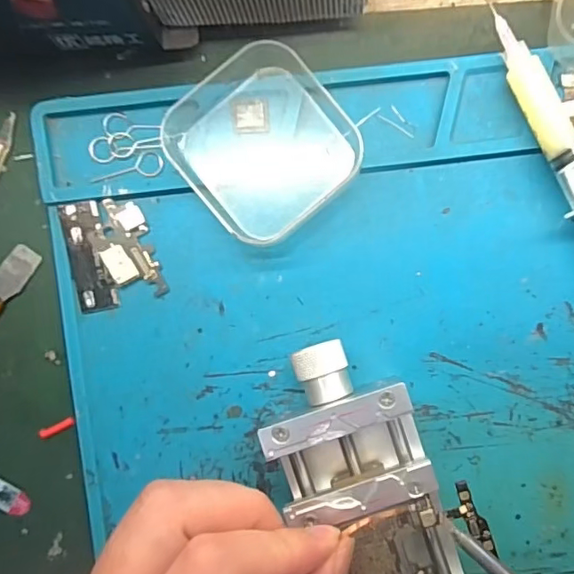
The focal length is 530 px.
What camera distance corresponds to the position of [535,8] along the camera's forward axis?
0.219 meters

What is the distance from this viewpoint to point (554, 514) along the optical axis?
7.88 inches

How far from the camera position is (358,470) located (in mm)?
198

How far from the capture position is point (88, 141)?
239 mm

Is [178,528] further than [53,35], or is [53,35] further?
[53,35]

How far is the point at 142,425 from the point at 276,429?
0.067 meters

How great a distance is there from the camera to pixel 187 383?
0.743ft

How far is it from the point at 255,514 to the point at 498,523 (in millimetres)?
109

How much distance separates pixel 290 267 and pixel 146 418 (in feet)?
0.283

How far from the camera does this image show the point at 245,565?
0.144 m

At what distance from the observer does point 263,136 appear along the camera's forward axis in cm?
22.7

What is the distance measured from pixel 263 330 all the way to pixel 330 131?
0.282ft

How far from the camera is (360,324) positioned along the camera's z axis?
219 mm

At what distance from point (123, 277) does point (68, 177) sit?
46 millimetres

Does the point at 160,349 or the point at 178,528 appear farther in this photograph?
the point at 160,349

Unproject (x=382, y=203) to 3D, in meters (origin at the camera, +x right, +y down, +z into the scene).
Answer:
(0.041, -0.034, 0.221)

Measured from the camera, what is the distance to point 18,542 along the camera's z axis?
0.233 metres

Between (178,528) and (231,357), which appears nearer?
(178,528)

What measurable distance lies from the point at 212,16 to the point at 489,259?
14.4 centimetres

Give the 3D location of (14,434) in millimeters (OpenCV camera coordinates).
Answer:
(-109, 63, 236)

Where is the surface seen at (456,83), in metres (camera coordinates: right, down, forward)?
(0.071, -0.082, 0.217)
